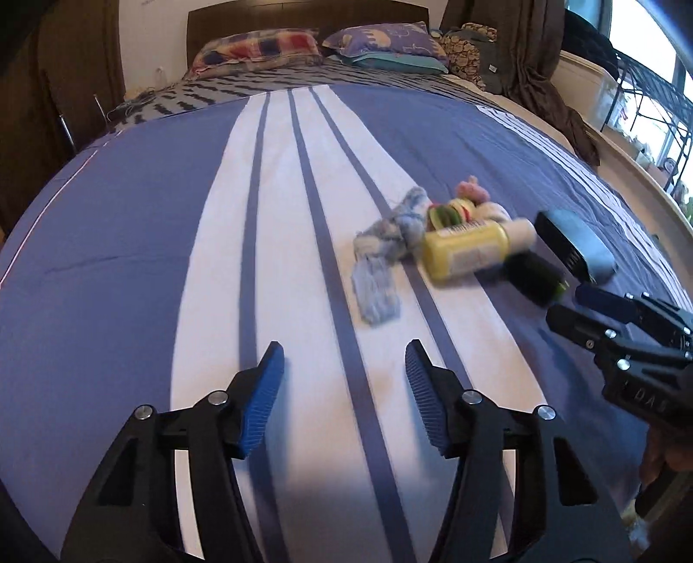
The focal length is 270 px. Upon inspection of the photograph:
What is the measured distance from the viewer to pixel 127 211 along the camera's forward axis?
0.209 meters

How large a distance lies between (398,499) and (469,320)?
108 millimetres

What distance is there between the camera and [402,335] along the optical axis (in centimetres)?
14.2

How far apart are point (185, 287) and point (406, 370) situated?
14.6 cm

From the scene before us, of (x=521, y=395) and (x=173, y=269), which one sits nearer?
(x=521, y=395)

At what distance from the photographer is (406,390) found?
12.2 cm

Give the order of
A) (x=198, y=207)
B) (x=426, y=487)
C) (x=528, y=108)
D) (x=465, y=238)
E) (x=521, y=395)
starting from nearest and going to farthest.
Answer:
(x=426, y=487)
(x=521, y=395)
(x=465, y=238)
(x=198, y=207)
(x=528, y=108)

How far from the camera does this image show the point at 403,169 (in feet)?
0.869

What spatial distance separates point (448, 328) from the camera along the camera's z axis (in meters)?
0.146

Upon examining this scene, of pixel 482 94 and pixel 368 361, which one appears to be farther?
pixel 482 94

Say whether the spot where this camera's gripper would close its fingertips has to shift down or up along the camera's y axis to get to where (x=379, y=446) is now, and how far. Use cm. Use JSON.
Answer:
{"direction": "down", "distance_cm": 4.1}

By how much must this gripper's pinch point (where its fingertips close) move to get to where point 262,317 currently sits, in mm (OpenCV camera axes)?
(-48, -14, 15)

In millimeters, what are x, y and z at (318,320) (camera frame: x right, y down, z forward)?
(-16, 22, 146)

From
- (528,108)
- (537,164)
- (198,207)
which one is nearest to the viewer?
(198,207)

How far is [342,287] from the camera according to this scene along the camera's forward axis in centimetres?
16.2

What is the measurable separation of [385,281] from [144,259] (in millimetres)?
187

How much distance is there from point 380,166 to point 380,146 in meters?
0.059

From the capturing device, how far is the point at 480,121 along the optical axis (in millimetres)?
494

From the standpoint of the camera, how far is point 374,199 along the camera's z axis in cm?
22.2

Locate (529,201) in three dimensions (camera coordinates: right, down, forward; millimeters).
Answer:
(216, -93, 256)

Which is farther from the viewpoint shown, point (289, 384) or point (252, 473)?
point (289, 384)

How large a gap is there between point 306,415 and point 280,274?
8.9 centimetres

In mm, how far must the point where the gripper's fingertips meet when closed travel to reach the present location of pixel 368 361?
13

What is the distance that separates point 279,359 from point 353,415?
0.143ft

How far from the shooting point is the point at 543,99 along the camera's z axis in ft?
2.445

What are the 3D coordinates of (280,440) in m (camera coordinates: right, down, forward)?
(-0.031, 0.073, 0.103)

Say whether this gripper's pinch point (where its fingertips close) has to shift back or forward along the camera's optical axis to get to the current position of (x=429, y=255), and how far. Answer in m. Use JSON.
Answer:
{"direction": "forward", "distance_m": 0.029}
